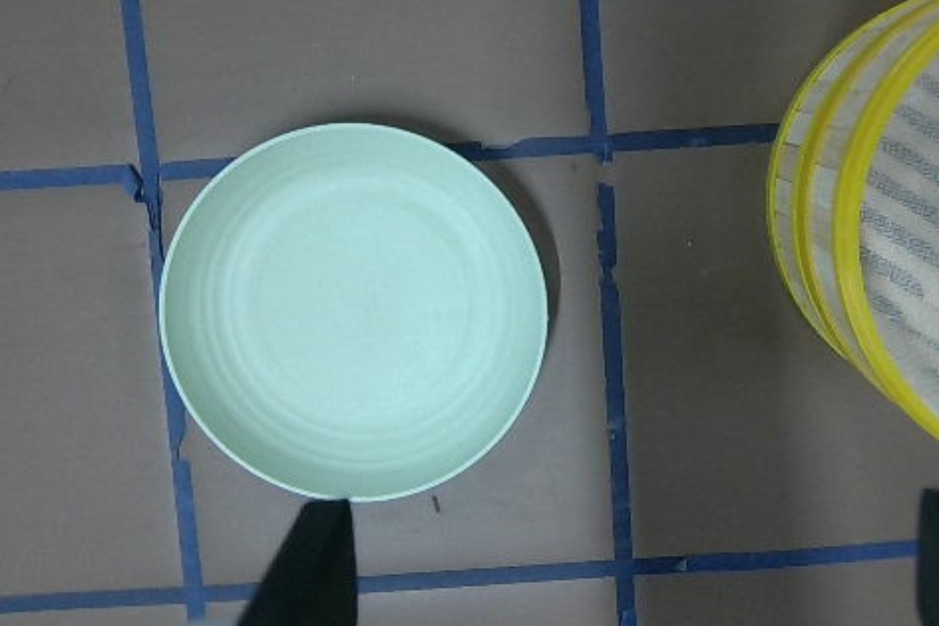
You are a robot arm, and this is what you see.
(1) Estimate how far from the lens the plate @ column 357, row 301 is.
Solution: Approximately 50.0 cm
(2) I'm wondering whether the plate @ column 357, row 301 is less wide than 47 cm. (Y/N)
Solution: Y
